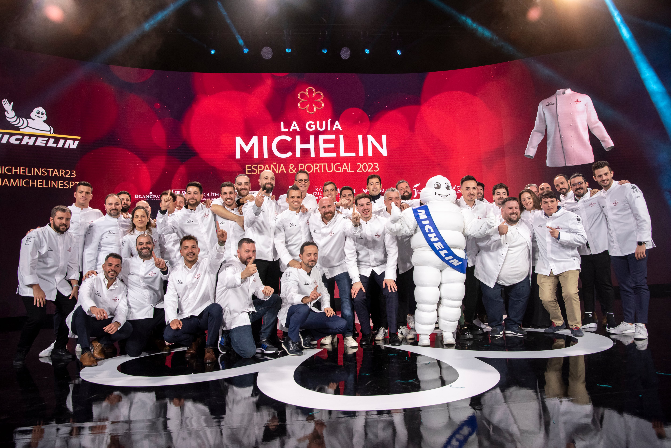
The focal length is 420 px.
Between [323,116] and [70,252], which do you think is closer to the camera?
[70,252]

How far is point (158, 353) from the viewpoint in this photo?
13.2 feet

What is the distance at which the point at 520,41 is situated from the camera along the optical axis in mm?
7543

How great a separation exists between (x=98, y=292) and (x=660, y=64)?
8.84m

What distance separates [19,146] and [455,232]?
645 cm

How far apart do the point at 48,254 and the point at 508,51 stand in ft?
25.2

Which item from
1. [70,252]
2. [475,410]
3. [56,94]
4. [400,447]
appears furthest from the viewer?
[56,94]

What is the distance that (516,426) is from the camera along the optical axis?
2.08m

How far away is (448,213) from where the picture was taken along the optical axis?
3.80 m

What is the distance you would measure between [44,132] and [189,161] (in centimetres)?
212

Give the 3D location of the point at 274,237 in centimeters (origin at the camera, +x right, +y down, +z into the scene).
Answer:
(-62, 14, 428)

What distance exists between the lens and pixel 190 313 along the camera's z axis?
3.77 m

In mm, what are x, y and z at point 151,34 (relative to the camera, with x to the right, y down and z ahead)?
(-3078, -3160, 7039)

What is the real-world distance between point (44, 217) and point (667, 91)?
1015cm

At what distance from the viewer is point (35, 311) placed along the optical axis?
3.91 m

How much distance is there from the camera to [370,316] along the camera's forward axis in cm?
461

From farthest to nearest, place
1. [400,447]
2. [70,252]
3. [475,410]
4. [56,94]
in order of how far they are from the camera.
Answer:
[56,94]
[70,252]
[475,410]
[400,447]

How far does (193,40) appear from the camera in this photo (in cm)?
726

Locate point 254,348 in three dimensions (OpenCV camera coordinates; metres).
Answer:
(-0.70, 1.08, 3.66)

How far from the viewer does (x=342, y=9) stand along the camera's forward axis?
7230mm

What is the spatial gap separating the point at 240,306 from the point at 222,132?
4259mm

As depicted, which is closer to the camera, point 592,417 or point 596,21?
point 592,417

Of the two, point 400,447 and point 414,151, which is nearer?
point 400,447
